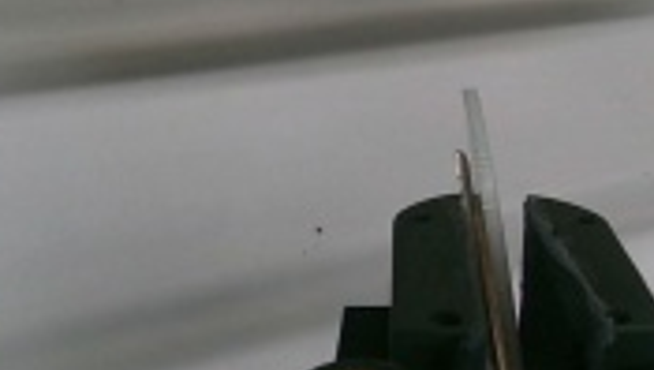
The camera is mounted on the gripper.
What's the z-distance of the spot at (x=80, y=199) from the camera? No need to be exact.
18 cm
How far off is the spot at (x=405, y=341) from the spot at (x=80, y=199)? No need to be exact.
12 cm
Please determine whether the spot at (x=405, y=341) is closer to the camera than the spot at (x=244, y=196). (yes/no)
yes
How much extra distance from the camera does the spot at (x=510, y=106) have compared with the spot at (x=50, y=151)? No need to be exact.
4 cm
